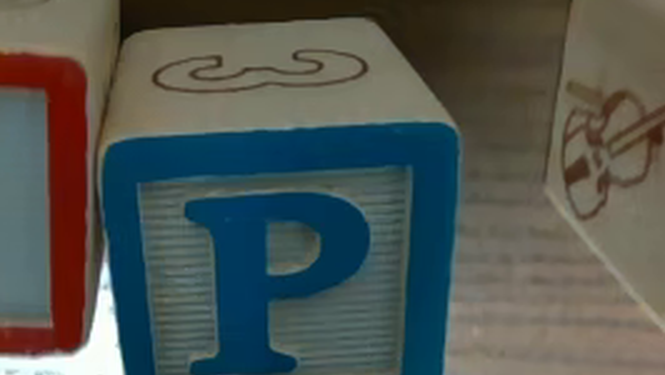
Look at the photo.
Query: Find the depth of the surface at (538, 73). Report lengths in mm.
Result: 100
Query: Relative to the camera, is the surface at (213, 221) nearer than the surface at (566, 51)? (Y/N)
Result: Y
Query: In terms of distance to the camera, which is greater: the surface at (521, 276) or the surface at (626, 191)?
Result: surface at (521, 276)
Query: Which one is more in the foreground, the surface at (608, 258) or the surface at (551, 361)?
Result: surface at (608, 258)
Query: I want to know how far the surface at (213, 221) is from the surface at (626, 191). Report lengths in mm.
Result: 44
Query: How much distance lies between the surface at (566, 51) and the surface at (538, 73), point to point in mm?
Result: 4
